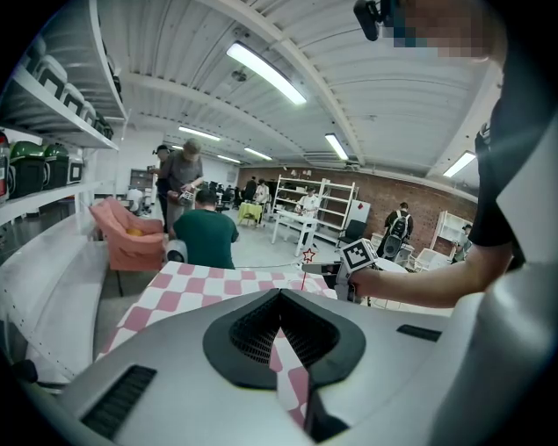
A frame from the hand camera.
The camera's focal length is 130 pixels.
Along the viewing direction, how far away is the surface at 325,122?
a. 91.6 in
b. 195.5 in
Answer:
a. 91.6 in
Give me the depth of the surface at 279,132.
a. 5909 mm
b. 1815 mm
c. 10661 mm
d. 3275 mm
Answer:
d. 3275 mm
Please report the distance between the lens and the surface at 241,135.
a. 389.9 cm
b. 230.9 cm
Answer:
a. 389.9 cm
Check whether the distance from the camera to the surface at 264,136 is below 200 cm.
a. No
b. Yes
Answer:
a. No
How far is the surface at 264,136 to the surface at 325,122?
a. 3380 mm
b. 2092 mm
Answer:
b. 2092 mm
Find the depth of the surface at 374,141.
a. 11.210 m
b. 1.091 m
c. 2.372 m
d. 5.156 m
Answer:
c. 2.372 m
